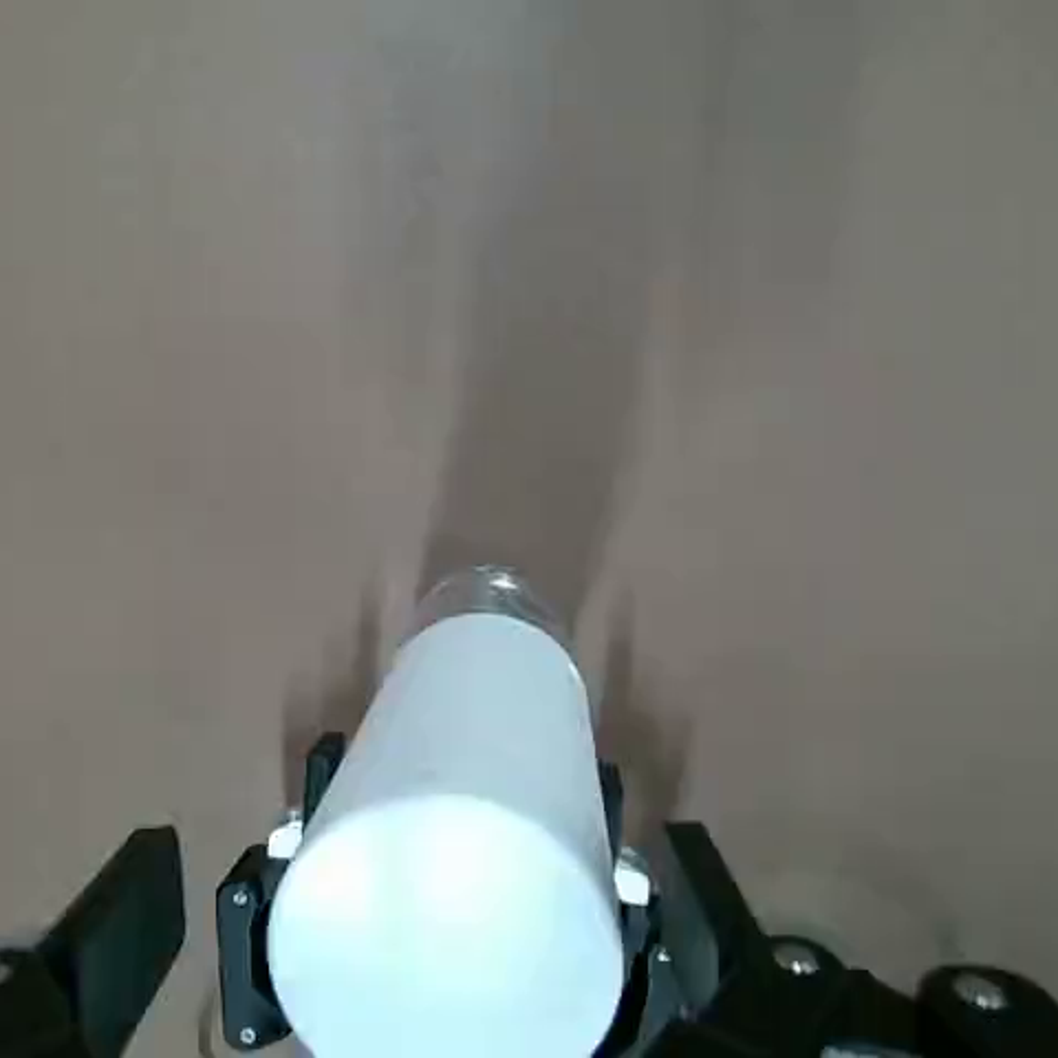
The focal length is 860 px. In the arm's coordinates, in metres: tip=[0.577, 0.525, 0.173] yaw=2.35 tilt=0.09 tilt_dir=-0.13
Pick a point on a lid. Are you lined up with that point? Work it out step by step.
Lid: at (450, 880)
Spot straight below the gripper: (427, 831)
Offset right in the image: about 0.006 m
Offset up in the image: about 0.004 m
Image right, in the arm's axes = (cos(yaw), sin(yaw)) = (cos(2.35), sin(2.35)) = (-0.703, 0.711)
Image up, in the arm's axes = (-sin(yaw), cos(yaw)) = (-0.711, -0.703)
Move = offset right * image right + offset up * image up = 0.006 * (-0.703, 0.711) + 0.004 * (-0.711, -0.703) = (-0.007, 0.001) m
Goal = tip + move = (0.577, 0.525) + (-0.007, 0.001) = (0.570, 0.526) m
Distance to move = sqrt((-0.007)^2 + 0.001^2) = 0.007 m
Lined up (within 0.02 m)? 0.007 < 0.02, so yes
